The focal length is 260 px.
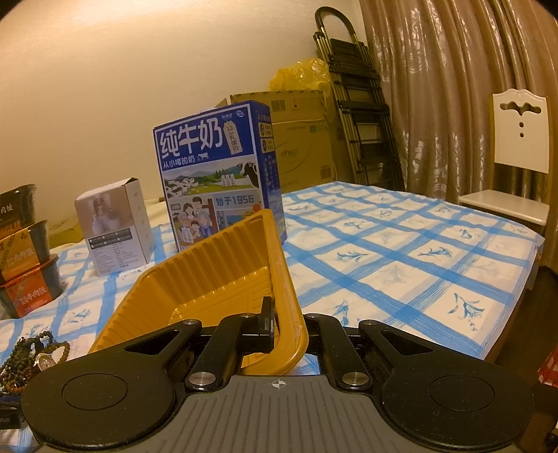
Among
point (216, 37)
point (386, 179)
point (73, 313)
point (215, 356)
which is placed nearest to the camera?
point (215, 356)

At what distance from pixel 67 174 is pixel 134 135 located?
41.1cm

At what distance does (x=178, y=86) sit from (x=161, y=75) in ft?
0.39

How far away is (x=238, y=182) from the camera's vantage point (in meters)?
0.44

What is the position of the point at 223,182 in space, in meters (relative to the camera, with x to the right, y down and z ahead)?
(-0.098, -0.105, 0.452)

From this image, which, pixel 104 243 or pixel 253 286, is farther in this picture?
pixel 104 243

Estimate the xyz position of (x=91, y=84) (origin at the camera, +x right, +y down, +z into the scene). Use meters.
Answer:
(-0.960, -0.805, 0.891)

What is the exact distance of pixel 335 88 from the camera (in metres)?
1.35

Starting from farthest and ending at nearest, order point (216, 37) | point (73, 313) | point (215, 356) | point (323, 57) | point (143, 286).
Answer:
point (323, 57)
point (216, 37)
point (73, 313)
point (143, 286)
point (215, 356)

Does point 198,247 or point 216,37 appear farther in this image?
point 216,37

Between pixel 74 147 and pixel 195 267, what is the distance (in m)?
1.23

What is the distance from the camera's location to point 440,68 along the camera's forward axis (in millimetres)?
1031

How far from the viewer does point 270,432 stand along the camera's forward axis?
0.132 ft

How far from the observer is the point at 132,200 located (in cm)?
48.4

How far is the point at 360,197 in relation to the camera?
79.4cm

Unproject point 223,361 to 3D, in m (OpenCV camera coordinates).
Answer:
(-0.014, 0.032, 0.062)

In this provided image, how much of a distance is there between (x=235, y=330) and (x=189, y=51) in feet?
5.01

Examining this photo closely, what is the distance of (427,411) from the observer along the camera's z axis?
1.59 inches

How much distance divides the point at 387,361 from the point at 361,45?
2094mm

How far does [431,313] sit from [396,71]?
5.755ft

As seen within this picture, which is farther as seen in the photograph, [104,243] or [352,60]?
[352,60]

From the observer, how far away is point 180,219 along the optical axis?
0.51 meters

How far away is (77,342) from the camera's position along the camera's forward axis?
0.888 ft
